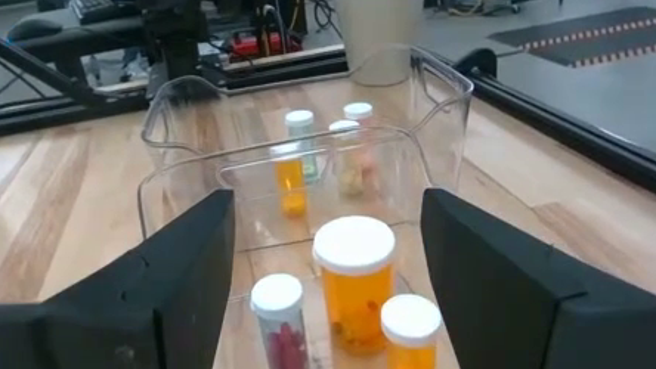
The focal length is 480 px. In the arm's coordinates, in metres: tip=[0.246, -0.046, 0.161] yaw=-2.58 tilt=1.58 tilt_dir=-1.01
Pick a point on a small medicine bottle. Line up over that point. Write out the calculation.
Small medicine bottle: at (411, 319)
Going straight down, the gripper lands: below the picture
Offset right in the picture ~ 0.038 m
Offset up in the picture ~ 0.078 m
Picture right, in the arm's axes = (cos(yaw), sin(yaw)) = (cos(-2.58), sin(-2.58)) = (-0.846, -0.533)
Picture up, in the arm's axes = (-sin(yaw), cos(yaw)) = (0.533, -0.846)
Move = offset right * picture right + offset up * picture up = 0.038 * (-0.846, -0.533) + 0.078 * (0.533, -0.846) = (0.009, -0.086) m
Goal = tip + move = (0.246, -0.046) + (0.009, -0.086) = (0.255, -0.132) m
Length of the move = sqrt(0.009**2 + (-0.086)**2) = 0.086 m
Lined up already (within 0.02 m)? 0.086 >= 0.02, so no
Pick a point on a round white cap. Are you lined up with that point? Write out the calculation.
Round white cap: at (274, 297)
Going straight down, the gripper lands: below the picture
Offset right in the picture ~ -0.026 m
Offset up in the picture ~ 0.106 m
Picture right, in the arm's axes = (cos(yaw), sin(yaw)) = (cos(-2.58), sin(-2.58)) = (-0.846, -0.533)
Picture up, in the arm's axes = (-sin(yaw), cos(yaw)) = (0.533, -0.846)
Move = offset right * picture right + offset up * picture up = -0.026 * (-0.846, -0.533) + 0.106 * (0.533, -0.846) = (0.078, -0.076) m
Goal = tip + move = (0.246, -0.046) + (0.078, -0.076) = (0.324, -0.122) m
Length of the move = sqrt(0.078**2 + (-0.076)**2) = 0.109 m
Lined up (within 0.02 m)? 0.109 >= 0.02, so no
